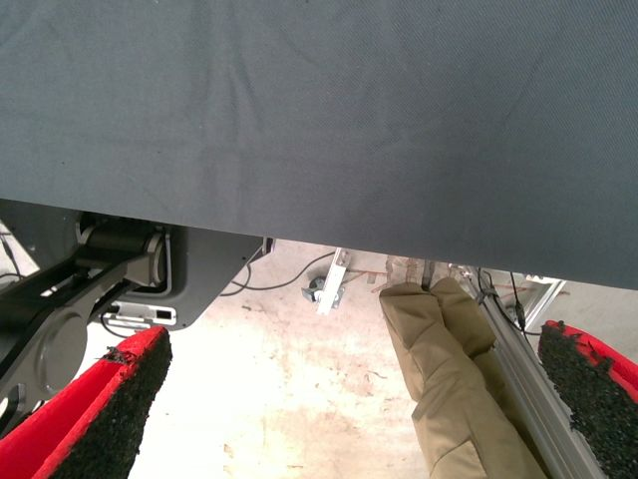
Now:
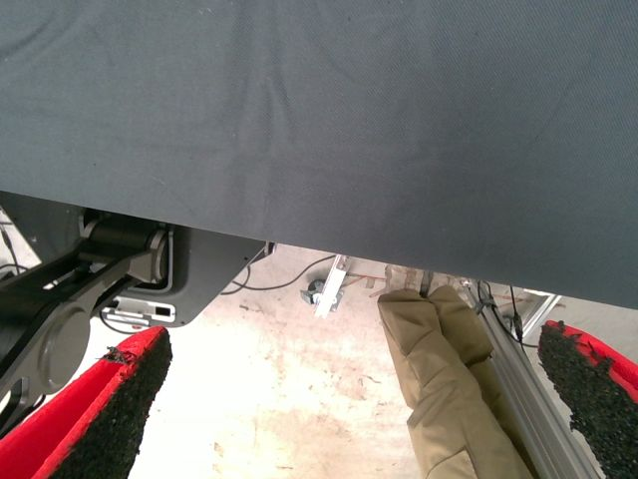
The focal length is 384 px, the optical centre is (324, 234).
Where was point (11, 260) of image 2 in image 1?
[13, 270]
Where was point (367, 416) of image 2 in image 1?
[375, 412]
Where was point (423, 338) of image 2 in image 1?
[425, 331]
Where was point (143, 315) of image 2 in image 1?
[144, 319]
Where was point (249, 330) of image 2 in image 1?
[253, 331]
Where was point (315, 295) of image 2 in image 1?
[316, 293]
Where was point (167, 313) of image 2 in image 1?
[169, 316]
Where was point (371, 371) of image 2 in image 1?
[376, 367]
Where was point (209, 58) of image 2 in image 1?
[169, 48]
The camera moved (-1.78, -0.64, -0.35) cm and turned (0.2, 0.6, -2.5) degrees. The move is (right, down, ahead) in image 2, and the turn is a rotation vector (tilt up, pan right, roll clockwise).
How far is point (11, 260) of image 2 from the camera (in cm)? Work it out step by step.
Match in image 1: (13, 270)
Lens distortion: small
Corrected for the turn = (13, 270) rotated by (-0.2, -0.6, 2.5) degrees = (5, 258)
Parallax in x = 5 - 11 = -6 px, too small to triangulate
Depth by eye ≈ 130.4 cm
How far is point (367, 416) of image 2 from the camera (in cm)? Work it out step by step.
Match in image 1: (375, 412)
Lens distortion: small
Corrected for the turn = (375, 412) rotated by (-0.2, -0.6, 2.5) degrees = (363, 415)
Parallax in x = 363 - 367 = -4 px, too small to triangulate
Depth by eye ≈ 171.9 cm
